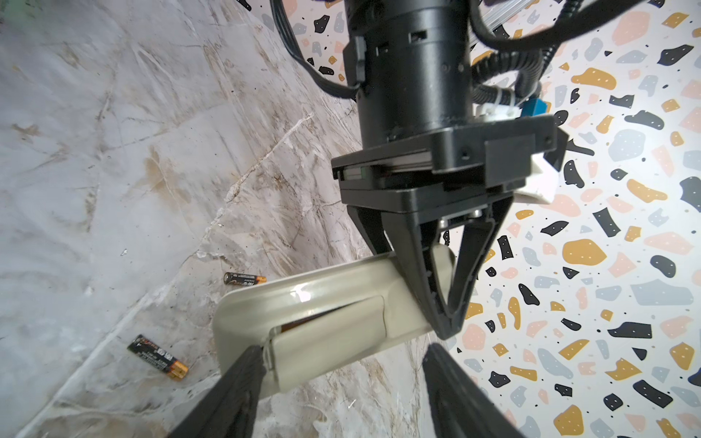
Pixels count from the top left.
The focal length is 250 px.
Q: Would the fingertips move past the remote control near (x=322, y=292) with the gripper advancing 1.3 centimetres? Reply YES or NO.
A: NO
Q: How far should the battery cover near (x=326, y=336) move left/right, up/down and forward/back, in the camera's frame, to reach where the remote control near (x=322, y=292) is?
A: 0.2 centimetres to the left, then 1.8 centimetres up, then 0.2 centimetres forward
